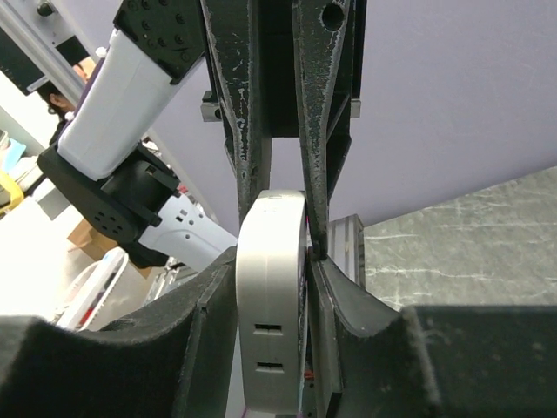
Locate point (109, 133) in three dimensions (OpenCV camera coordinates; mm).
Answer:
(-156, -69, 351)

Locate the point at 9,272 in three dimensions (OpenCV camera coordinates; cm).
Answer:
(-157.7, 37.0, 224.4)

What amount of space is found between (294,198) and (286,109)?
0.072 metres

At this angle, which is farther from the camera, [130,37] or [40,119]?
[40,119]

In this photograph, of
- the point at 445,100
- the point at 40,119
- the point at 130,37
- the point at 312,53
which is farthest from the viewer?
the point at 40,119

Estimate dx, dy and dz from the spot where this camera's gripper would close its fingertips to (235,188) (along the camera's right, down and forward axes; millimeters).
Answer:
(-86, -59, 619)

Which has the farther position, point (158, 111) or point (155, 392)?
point (158, 111)

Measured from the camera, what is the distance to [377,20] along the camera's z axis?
532mm

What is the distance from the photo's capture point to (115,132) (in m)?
0.349

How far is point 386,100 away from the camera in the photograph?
0.605 m

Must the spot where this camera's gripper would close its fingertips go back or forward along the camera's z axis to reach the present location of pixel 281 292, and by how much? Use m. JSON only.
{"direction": "back", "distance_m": 0.047}

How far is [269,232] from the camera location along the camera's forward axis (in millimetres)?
109

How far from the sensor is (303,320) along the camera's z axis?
0.377 feet

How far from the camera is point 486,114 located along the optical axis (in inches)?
23.36

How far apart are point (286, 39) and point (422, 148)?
546 mm

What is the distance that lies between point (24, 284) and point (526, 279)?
251.6cm

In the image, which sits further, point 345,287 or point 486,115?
point 486,115

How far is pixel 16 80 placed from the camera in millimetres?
754

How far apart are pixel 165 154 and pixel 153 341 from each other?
0.719 metres

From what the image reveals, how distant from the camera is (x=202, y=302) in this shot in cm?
8.8

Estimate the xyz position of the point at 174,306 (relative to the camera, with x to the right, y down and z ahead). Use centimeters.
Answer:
(-2.3, 2.2, 8.6)

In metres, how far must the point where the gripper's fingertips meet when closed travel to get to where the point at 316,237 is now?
0.026

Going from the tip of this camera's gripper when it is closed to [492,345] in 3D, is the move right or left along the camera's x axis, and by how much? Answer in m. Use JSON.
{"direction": "right", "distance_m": 0.019}

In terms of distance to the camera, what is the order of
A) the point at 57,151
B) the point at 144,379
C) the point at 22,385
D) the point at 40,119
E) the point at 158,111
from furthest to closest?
the point at 40,119 → the point at 57,151 → the point at 158,111 → the point at 144,379 → the point at 22,385

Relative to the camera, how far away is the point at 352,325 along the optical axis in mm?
70

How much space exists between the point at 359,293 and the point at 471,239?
1.888 ft

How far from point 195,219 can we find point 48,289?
220.5 centimetres
